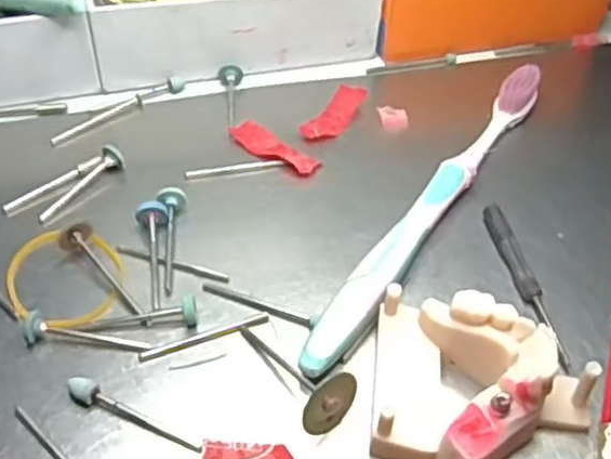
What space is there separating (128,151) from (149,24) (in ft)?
0.183

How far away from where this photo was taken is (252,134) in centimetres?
32.2

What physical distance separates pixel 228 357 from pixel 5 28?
0.168 meters

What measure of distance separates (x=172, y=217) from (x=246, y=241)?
0.096ft

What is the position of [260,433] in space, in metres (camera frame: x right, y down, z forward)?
(-0.014, 0.061, 0.226)

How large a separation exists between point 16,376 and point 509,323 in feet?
0.507

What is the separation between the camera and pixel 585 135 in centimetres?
33.6

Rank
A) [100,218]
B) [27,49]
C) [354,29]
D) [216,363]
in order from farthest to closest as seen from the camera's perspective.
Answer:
1. [354,29]
2. [27,49]
3. [100,218]
4. [216,363]

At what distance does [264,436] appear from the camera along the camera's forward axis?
8.88 inches

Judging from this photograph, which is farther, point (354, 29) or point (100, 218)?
point (354, 29)

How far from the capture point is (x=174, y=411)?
0.760 ft

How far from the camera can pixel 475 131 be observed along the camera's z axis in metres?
0.327

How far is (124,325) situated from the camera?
25.4 centimetres

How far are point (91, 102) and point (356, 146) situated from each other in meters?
0.121

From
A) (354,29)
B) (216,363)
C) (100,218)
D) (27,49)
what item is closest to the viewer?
(216,363)

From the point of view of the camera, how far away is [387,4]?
349mm

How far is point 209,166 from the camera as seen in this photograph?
0.309m

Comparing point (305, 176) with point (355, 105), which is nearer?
point (305, 176)

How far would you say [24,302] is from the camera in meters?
0.260

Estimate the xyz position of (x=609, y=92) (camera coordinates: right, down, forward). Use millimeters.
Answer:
(144, -65, 361)

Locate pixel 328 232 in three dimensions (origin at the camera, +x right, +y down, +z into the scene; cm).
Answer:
(0.9, 0.1, 28.6)

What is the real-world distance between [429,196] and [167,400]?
0.400ft

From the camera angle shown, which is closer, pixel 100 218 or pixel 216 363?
pixel 216 363
